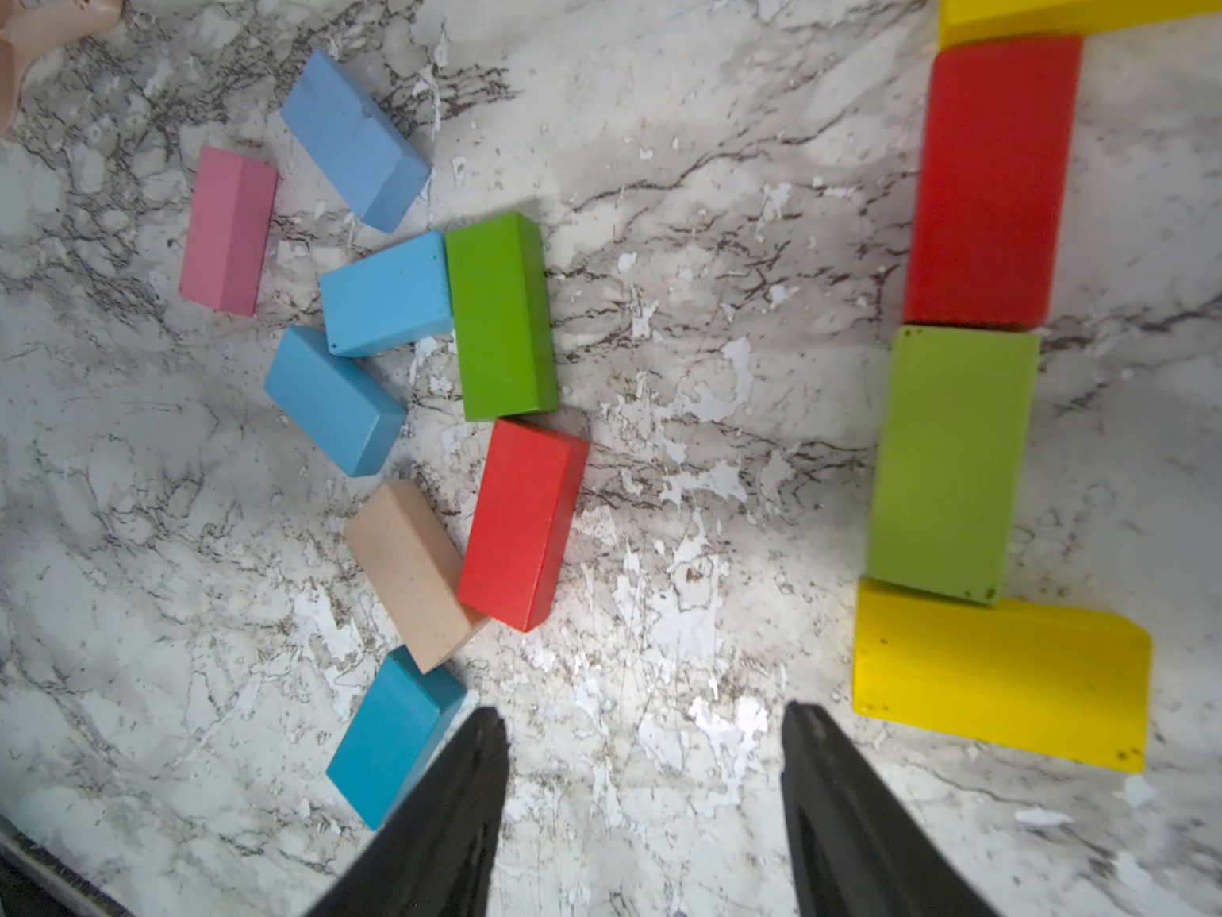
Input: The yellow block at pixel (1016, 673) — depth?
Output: 0.126 m
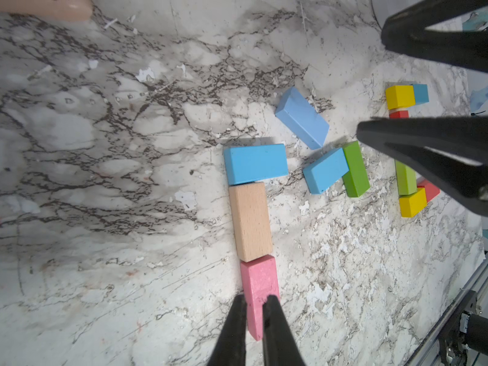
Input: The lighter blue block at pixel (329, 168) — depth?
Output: 0.227 m
